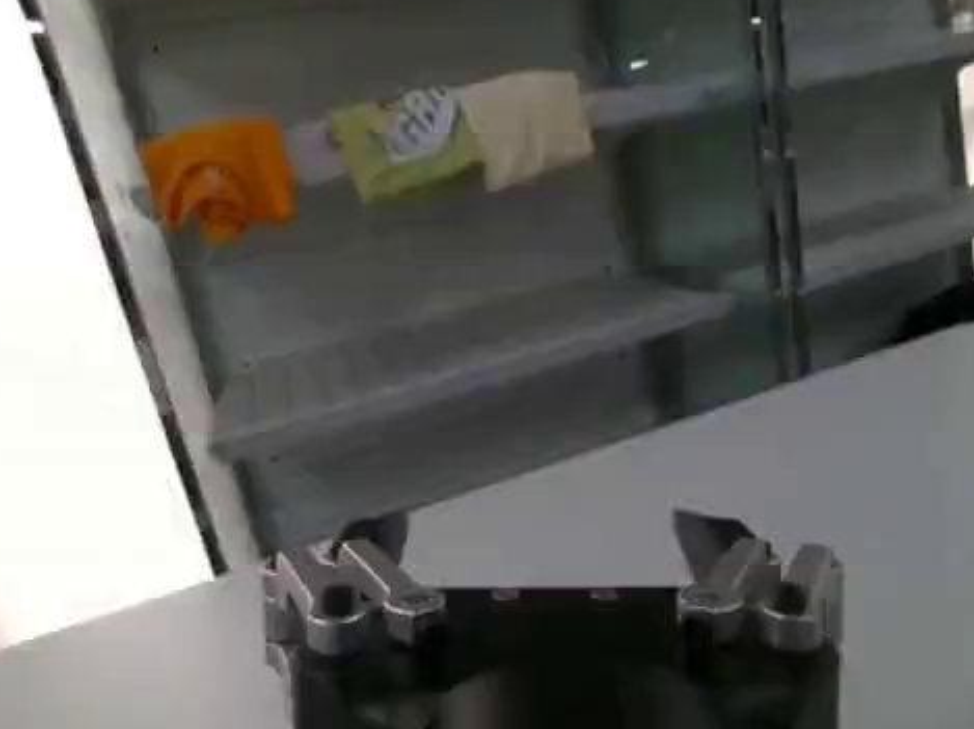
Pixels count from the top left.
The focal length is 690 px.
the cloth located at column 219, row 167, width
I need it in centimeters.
18.0 cm
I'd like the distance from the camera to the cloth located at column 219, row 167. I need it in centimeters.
91.6 cm
